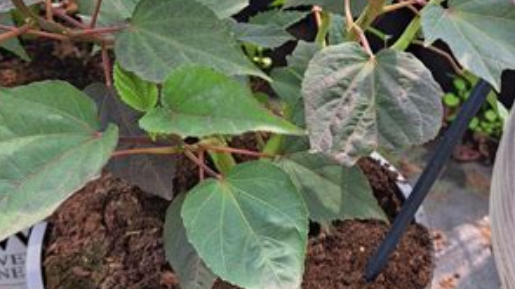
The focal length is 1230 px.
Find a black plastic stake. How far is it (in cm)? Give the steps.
Location: (427, 178)
Opposite edges: (367, 281), (486, 82)
Span in pixels = sqrt((486 - 367)^2 + (281 - 82)^2) = 232 px
True span ≈ 12.3 cm
Depth = focal length * true span / span in pixels = 1230 * 12.3 / 232 = 65.2 cm
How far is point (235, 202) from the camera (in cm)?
64.1
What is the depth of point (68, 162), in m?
0.613
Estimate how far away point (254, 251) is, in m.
0.620
